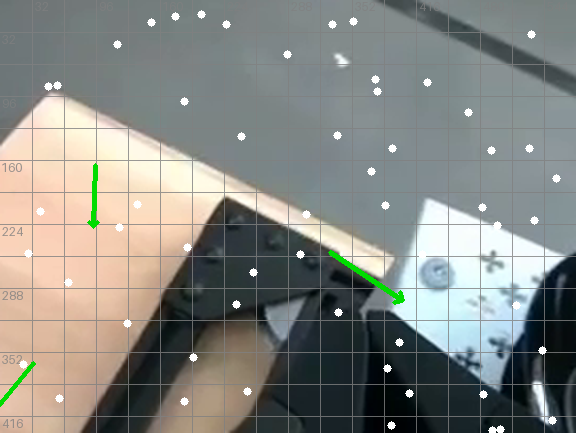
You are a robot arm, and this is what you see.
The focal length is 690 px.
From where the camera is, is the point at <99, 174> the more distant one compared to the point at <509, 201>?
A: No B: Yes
A
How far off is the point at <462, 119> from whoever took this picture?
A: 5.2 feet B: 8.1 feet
A
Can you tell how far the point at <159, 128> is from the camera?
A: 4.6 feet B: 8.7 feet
A
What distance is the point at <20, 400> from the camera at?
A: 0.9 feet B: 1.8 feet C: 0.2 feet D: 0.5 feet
A
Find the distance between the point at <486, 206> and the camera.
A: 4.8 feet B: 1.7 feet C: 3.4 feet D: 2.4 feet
A
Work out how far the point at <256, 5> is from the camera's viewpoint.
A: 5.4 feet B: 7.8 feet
A
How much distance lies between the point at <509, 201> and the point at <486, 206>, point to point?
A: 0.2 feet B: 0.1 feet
A
